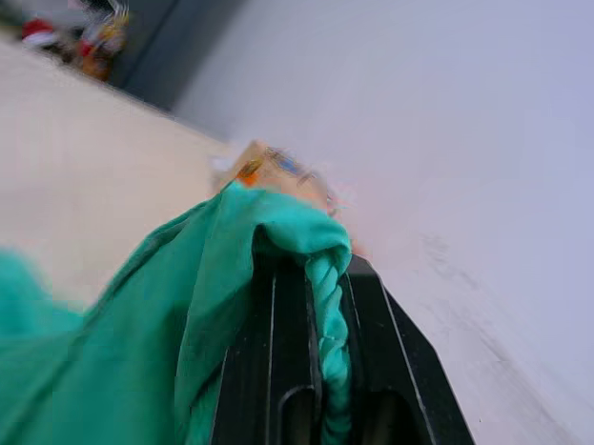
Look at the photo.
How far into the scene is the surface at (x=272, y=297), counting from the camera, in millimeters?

It's roughly 68 millimeters from the lens.

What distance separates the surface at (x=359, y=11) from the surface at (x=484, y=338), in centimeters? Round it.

approx 69 centimeters

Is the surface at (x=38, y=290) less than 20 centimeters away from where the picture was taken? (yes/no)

no

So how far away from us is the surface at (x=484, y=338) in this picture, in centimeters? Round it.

Depth: 50 centimeters.

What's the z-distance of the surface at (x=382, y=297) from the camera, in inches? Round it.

The camera is 3 inches from the surface at (x=382, y=297).

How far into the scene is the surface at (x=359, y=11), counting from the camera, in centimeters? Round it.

80 centimeters, roughly.

